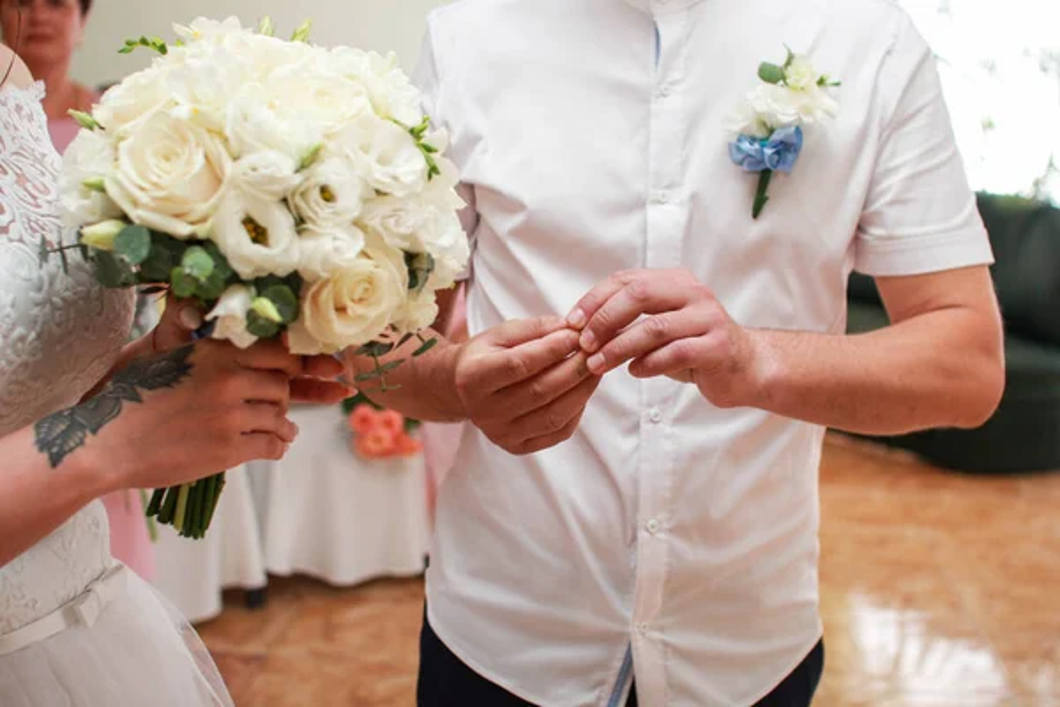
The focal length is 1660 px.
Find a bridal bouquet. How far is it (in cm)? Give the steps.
Location: (269, 198)
Edges: (96, 106), (435, 290)
Apparent size = sqrt((435 - 96)**2 + (290 - 106)**2) = 386 px
Real size ~ 27.0 cm
Depth = focal length * real size / apparent size = 1660 * 27.0 / 386 = 116.1 cm
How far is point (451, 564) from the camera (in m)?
1.518
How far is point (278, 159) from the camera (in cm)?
113.2
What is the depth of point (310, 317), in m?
1.165
